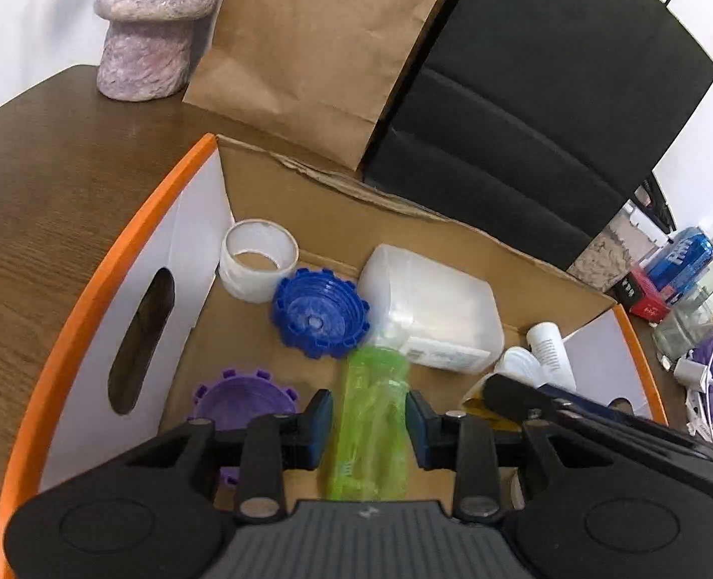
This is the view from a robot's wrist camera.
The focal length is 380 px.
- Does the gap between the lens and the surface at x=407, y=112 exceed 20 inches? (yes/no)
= no
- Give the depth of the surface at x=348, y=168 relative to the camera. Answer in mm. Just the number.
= 358
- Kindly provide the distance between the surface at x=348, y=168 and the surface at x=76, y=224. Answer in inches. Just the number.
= 9.9
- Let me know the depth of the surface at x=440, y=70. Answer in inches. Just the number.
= 10.6
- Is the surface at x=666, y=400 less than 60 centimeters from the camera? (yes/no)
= yes
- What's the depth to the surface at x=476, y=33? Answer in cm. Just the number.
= 24.2
